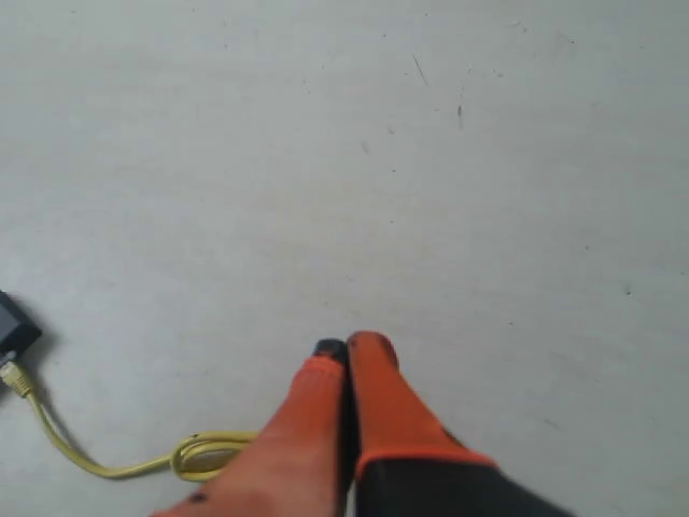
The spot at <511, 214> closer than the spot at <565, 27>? Yes
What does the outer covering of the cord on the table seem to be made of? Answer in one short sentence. It seems to be made of flexible plastic.
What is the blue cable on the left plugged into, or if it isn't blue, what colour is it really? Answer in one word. Yellow
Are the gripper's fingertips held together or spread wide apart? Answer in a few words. Held close together
